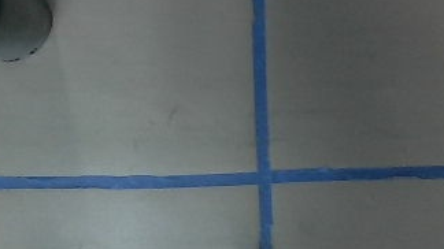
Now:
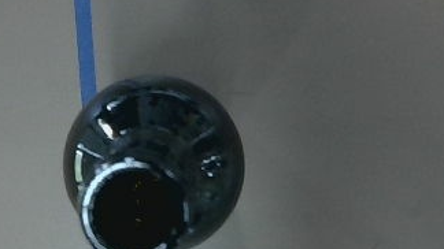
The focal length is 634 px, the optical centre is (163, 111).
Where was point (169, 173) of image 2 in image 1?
out of view
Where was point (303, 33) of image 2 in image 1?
out of view
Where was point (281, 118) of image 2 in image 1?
[103, 6]
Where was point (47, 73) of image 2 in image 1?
out of view
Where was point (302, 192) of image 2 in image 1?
[117, 66]
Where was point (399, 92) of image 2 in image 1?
out of view
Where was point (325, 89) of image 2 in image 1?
out of view
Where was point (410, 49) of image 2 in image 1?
out of view
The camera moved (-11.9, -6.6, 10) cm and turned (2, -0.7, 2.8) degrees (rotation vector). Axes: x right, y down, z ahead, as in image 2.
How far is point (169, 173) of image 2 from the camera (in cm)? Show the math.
Match in image 1: out of view, so can't triangulate
Depth ≈ 15.2 cm
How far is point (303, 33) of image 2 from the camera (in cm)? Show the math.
Match in image 1: out of view, so can't triangulate
Depth ≈ 39.6 cm
